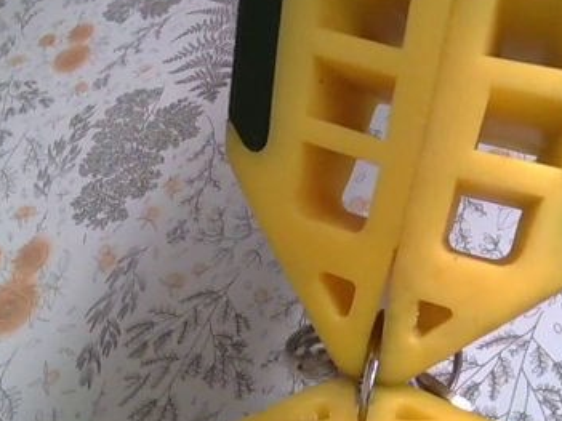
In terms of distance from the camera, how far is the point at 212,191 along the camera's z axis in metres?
0.495

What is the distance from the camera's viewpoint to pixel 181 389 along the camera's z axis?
40.5cm

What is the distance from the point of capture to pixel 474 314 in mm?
79

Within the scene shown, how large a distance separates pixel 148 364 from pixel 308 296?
358mm

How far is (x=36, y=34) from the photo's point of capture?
702 millimetres

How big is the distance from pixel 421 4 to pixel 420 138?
0.052 feet

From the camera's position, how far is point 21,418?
16.79 inches

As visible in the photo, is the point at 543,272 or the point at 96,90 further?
the point at 96,90

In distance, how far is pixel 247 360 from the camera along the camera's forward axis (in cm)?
40.3

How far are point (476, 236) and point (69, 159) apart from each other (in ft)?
1.168

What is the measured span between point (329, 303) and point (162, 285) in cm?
38.2

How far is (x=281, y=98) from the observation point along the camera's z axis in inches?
3.17

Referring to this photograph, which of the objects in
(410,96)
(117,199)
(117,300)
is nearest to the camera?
(410,96)

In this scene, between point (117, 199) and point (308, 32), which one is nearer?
point (308, 32)

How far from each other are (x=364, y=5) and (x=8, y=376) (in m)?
0.437

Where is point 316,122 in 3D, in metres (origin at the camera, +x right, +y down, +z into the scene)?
(0.005, -0.011, 0.080)

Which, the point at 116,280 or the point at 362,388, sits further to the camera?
the point at 116,280

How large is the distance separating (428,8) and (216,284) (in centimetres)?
38.6

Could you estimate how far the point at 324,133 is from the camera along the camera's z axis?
0.261ft

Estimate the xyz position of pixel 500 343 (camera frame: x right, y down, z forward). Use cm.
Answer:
(13.0, 7.9, 36.1)

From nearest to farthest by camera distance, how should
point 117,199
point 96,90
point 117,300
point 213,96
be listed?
point 117,300, point 117,199, point 213,96, point 96,90

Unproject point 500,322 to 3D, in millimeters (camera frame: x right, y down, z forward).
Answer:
(29, 15, 80)

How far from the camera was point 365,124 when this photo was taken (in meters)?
0.099
